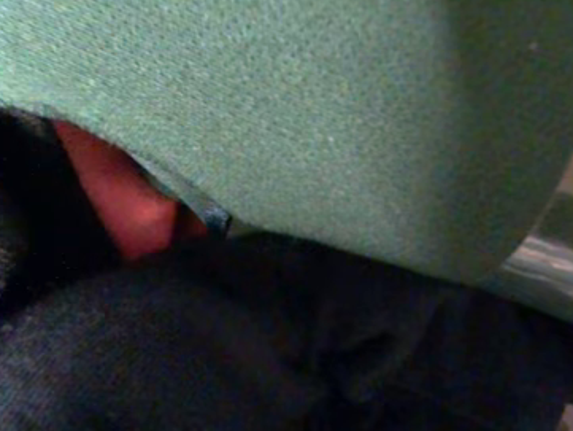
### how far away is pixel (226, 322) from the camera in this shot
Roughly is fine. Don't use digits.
Three inches.

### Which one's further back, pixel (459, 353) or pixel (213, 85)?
Pixel (459, 353).

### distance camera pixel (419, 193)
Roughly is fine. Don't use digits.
Three inches.

